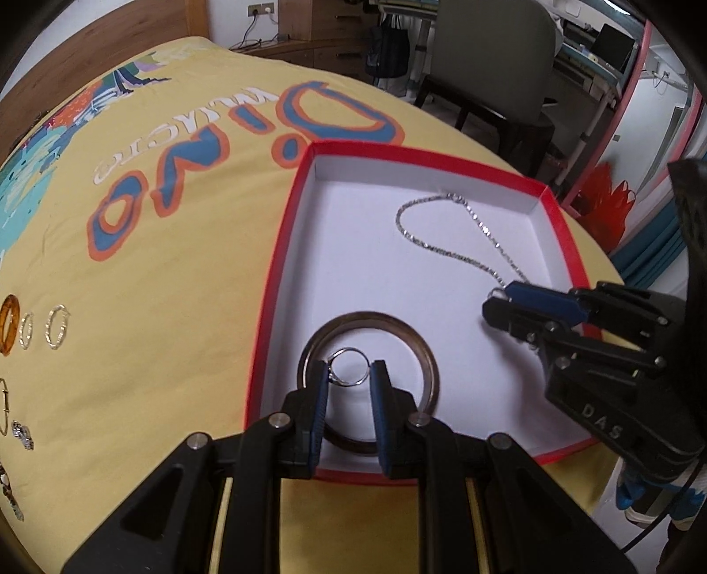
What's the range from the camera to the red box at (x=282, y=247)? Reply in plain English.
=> The image puts the red box at (x=282, y=247) at a depth of 5.5 inches.
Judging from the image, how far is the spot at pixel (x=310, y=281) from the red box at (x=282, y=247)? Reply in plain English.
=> distance from the spot at pixel (x=310, y=281) to the red box at (x=282, y=247) is roughly 1.3 inches
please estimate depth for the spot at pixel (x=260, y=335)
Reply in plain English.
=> The spot at pixel (x=260, y=335) lies at roughly 4.6 inches from the camera.
